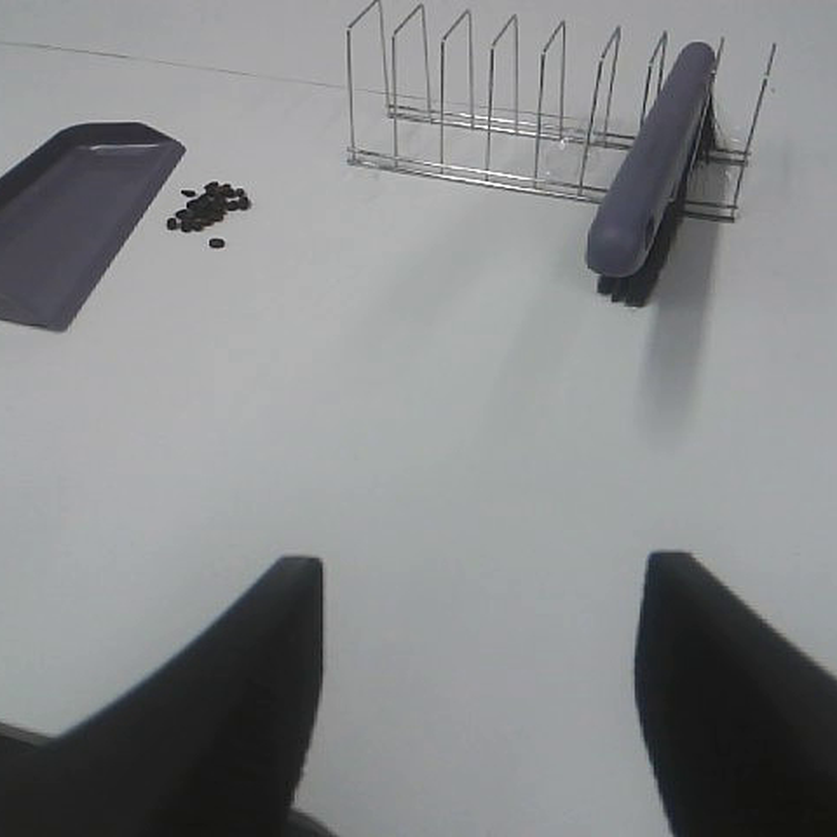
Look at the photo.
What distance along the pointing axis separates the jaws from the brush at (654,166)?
36.3 cm.
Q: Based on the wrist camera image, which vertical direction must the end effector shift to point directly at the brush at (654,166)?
Up.
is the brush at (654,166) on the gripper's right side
Yes.
